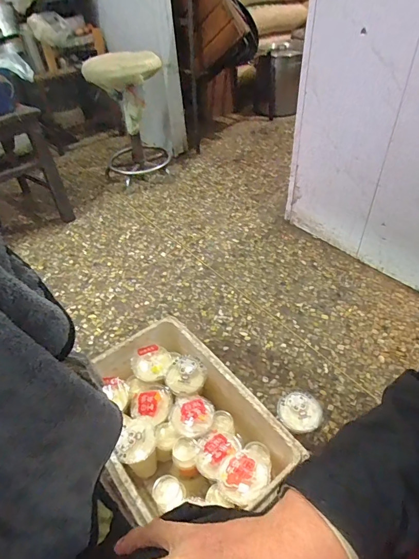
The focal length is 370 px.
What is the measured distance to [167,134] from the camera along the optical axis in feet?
6.088

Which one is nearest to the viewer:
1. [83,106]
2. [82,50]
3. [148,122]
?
[148,122]

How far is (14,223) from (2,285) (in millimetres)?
1683

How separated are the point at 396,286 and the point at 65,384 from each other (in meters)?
1.177

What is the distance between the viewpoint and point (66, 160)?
2.042 meters

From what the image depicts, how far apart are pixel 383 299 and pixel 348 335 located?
0.639ft

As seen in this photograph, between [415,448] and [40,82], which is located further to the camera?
[40,82]

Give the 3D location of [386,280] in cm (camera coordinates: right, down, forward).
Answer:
(57.7, 0.4, 119.2)

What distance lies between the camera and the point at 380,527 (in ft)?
0.838

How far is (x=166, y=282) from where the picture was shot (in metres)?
1.267

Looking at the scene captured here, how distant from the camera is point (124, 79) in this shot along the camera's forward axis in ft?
4.743

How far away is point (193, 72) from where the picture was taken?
1.778m

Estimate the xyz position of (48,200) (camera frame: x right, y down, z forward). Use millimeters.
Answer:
(-758, -371, 1720)

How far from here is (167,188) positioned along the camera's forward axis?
173.1 centimetres

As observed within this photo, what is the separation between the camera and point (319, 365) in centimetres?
98.7

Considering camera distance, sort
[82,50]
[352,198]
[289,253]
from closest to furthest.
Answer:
1. [352,198]
2. [289,253]
3. [82,50]

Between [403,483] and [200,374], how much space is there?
0.578 meters

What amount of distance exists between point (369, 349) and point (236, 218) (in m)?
0.740

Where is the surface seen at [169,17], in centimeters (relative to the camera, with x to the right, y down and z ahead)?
(-17.3, -113.3, 158.5)

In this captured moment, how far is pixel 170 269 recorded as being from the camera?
1.315 metres

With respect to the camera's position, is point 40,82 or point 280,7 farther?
point 280,7

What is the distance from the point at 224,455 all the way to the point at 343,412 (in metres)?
0.353

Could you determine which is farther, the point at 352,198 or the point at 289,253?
the point at 289,253
